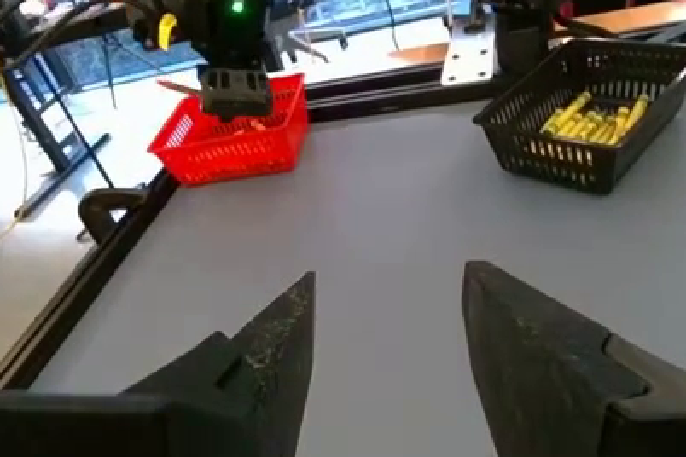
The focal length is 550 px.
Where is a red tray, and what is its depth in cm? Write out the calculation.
Position in the image: (209, 150)
Edge pixels: (153, 143), (308, 119)
Apparent size = √((308 - 153)² + (143 - 119)²) = 157 px
Physical size ≈ 16.1 cm
Depth = focal length · physical size / apparent size = 550 · 16.1 / 157 = 56.4 cm
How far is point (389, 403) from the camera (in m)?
0.31
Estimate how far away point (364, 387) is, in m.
0.32
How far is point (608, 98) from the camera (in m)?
0.48
